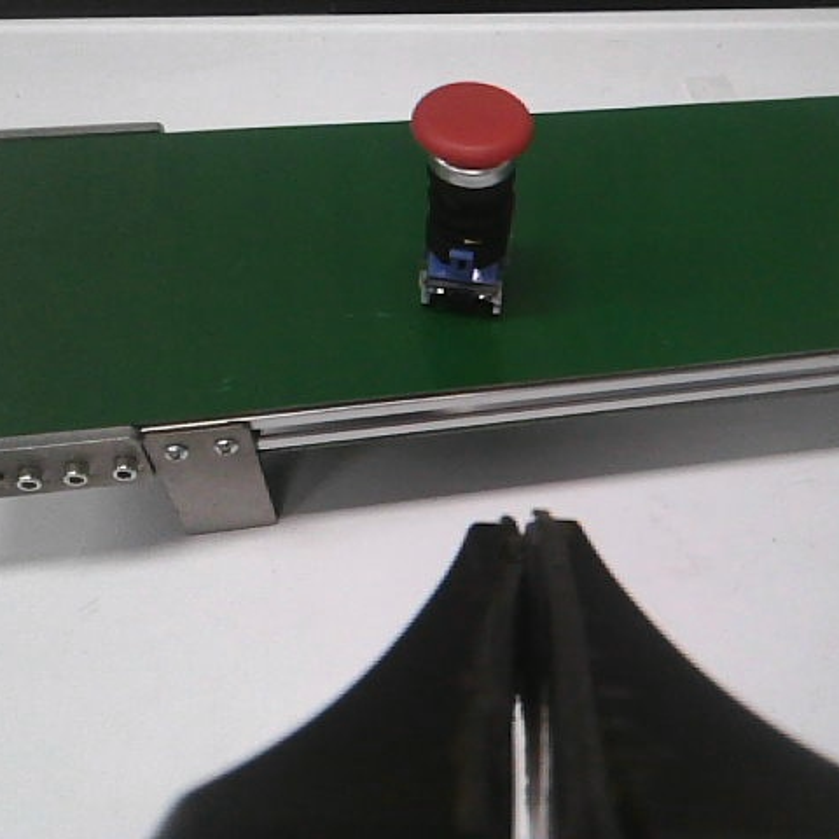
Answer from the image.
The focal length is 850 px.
Am I right that the red button at (x=472, y=123) is wider than 2 centimeters?
Answer:
Yes
Let me know the depth of the red button at (x=472, y=123). Answer in centimeters.
Answer:
26.9 centimeters
